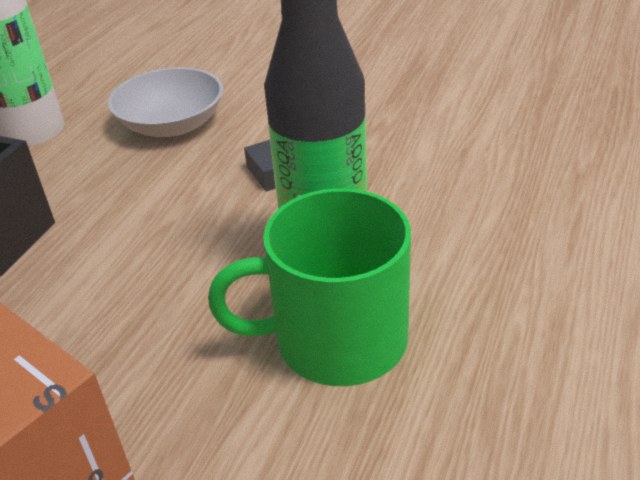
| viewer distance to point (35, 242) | 56.7 cm |
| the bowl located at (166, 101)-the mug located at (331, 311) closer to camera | the mug |
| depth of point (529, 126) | 65.2 cm |
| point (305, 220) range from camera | 45.9 cm |
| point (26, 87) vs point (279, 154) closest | point (279, 154) |
